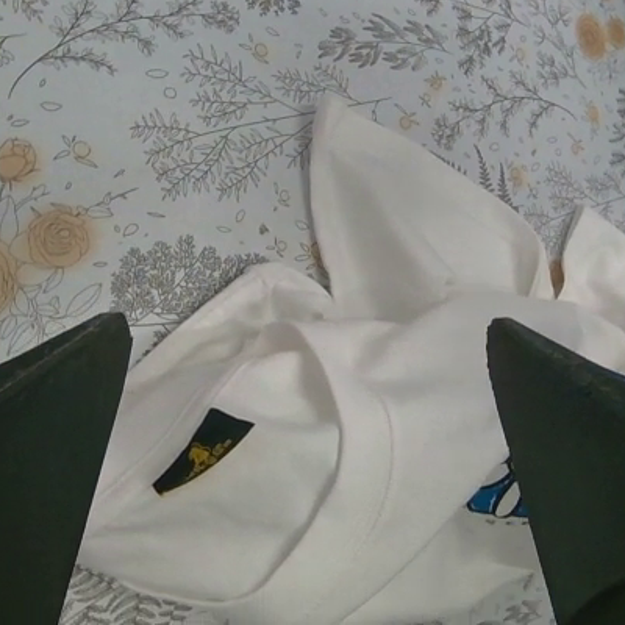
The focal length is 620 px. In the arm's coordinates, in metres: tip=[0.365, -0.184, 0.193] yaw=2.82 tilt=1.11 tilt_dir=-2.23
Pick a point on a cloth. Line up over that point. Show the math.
Cloth: at (328, 516)
Going straight down, the gripper lands at: (107, 332)
Offset right in the image ≈ 0.074 m
Offset up in the image ≈ -0.077 m
Image right, in the arm's axes = (cos(yaw), sin(yaw)) = (cos(2.82), sin(2.82)) = (-0.949, 0.316)
Image up, in the arm's axes = (-sin(yaw), cos(yaw)) = (-0.316, -0.949)
Move = offset right × image right + offset up × image up = 0.074 × (-0.949, 0.316) + (-0.077) × (-0.316, -0.949) = (-0.046, 0.096) m
New position = tip + move = (0.365, -0.184) + (-0.046, 0.096) = (0.319, -0.088) m
Length of the move = √((-0.046)² + 0.096²) = 0.106 m
Lined up to begin with (within 0.02 m)? 0.106 ≥ 0.02, so no
